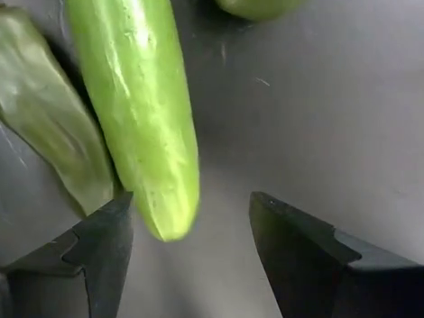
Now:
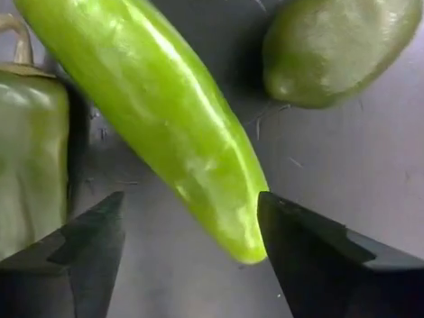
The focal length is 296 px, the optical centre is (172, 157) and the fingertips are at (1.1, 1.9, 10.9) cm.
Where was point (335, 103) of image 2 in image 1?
[287, 9]
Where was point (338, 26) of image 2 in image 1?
out of view
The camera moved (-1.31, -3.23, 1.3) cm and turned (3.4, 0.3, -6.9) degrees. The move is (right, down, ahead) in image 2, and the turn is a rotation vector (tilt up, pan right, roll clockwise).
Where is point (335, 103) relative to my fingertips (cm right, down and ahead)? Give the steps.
In image 1: (287, 9)
Lens distortion: small
With the camera's turn undone = (287, 9) rotated by (-3.4, -0.3, 6.9) degrees = (298, 45)
Parallax in y = 45 - 103 = -58 px
Pixels from centre = 45 - 157 = -112 px
Depth = (focal length · move down - pixels from centre · move ahead) / parallax = (296 · (-3.23) - (-112) · 1.3) / (-58) = (-956.08 - (-145.6)) / (-58) = -810.48 / (-58) = 14.0 cm
Right of the camera = (x - centre x) · depth / focal length = (335 - 172) · 14.0 / 296 = 7.7 cm
Down from the camera = (y - centre y) · depth / focal length = (103 - 157) · 14.0 / 296 = -2.6 cm
Offset = (right, down, depth) - fingertips = (7.7, -2.6, 14.0) - (1.1, 1.9, 10.9) = (6.6, -4.5, 3.1) cm
Between the fingers? no
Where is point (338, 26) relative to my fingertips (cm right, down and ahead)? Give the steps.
In image 1: out of view, so can't triangulate
Depth by eye ≈ 11.9 cm
Right of the camera = (x - centre x) · depth / focal length = (338 - 172) · 11.9 / 296 = 6.7 cm
Down from the camera = (y - centre y) · depth / focal length = (26 - 157) · 11.9 / 296 = -5.3 cm
Offset = (right, down, depth) - fingertips = (6.7, -5.3, 11.9) - (1.1, 1.9, 10.9) = (5.6, -7.2, 1.0) cm
Between the fingers? no
